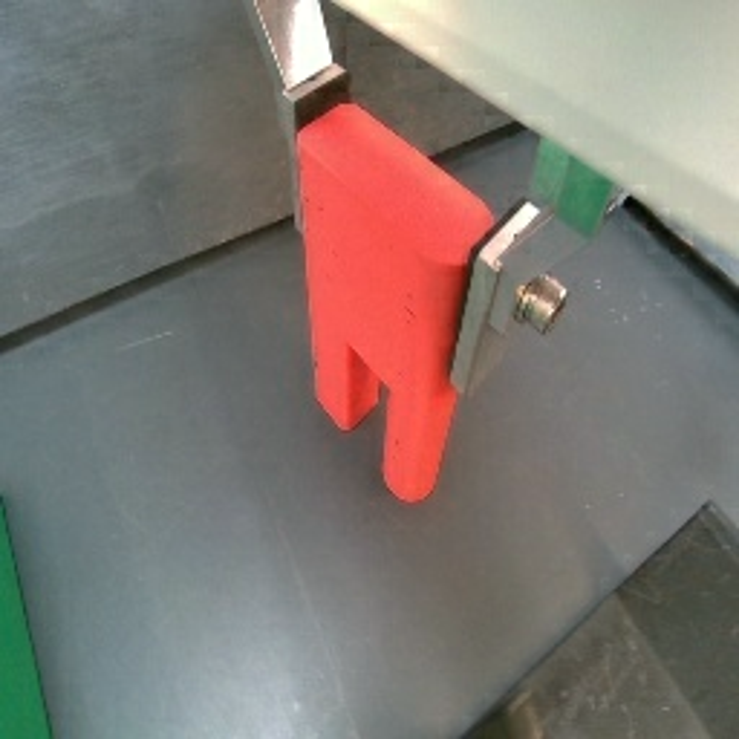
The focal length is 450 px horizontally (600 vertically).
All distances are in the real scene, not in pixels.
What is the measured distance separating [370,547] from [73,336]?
0.562ft

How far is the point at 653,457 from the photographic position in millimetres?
201

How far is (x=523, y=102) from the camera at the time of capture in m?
0.071

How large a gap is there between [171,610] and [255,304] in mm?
119

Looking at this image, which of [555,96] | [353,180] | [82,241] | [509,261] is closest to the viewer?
[555,96]

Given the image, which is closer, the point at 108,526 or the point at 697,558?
the point at 697,558

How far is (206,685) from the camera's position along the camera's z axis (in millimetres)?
157

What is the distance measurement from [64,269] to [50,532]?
0.100 meters

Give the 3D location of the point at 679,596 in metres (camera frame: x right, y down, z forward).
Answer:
(0.109, 0.057, 0.153)

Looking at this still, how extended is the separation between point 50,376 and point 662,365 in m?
0.302

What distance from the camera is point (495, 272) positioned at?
104 millimetres

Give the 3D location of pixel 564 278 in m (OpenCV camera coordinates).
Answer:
(0.114, -0.040, 0.252)

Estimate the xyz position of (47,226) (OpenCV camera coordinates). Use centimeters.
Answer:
(-15.4, -5.4, 22.0)

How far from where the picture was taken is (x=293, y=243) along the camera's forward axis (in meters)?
0.262

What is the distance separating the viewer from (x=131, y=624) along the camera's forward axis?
0.166 meters

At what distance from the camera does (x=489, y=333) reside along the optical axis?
121mm

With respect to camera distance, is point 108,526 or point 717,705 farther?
point 108,526

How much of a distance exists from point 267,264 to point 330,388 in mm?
86

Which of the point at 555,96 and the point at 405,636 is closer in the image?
the point at 555,96

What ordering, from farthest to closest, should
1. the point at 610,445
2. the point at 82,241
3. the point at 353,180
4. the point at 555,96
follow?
the point at 82,241, the point at 610,445, the point at 353,180, the point at 555,96

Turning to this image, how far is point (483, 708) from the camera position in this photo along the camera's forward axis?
155 millimetres

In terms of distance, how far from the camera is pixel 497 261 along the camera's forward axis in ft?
0.340
